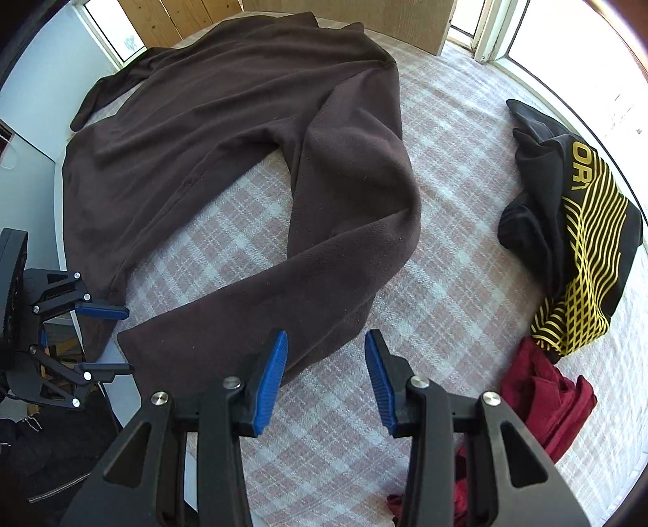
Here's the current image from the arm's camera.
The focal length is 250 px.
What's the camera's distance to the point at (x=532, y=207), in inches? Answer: approx. 5.1 in
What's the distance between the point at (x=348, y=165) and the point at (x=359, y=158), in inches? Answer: approx. 0.3 in
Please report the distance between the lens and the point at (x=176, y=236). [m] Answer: approx. 0.187 m
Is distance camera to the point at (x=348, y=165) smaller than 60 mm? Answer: no
